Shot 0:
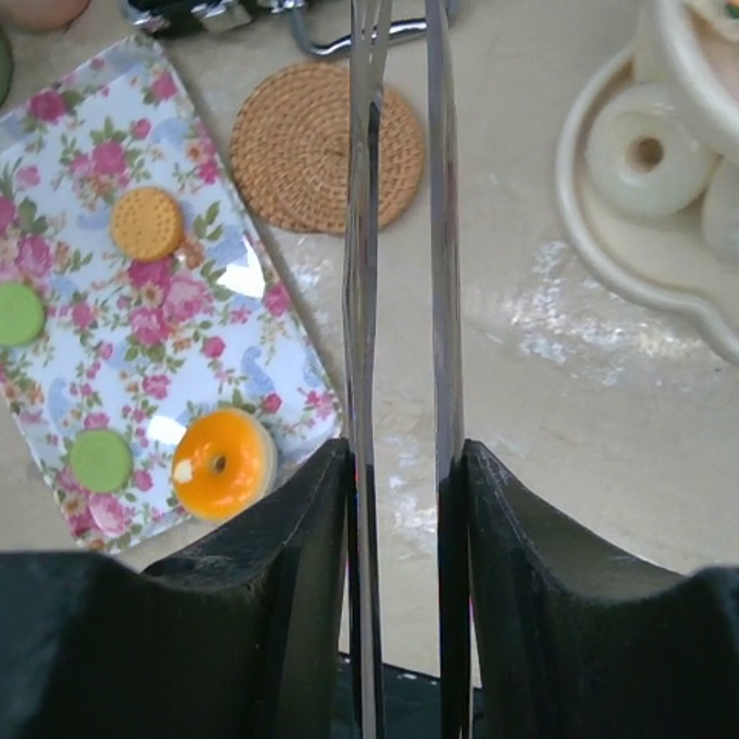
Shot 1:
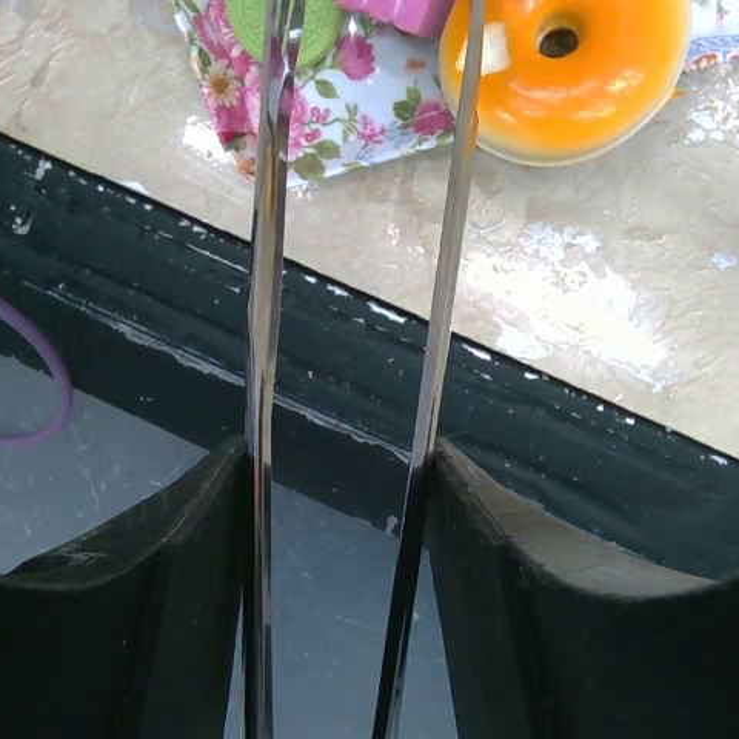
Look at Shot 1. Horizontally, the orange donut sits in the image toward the right.
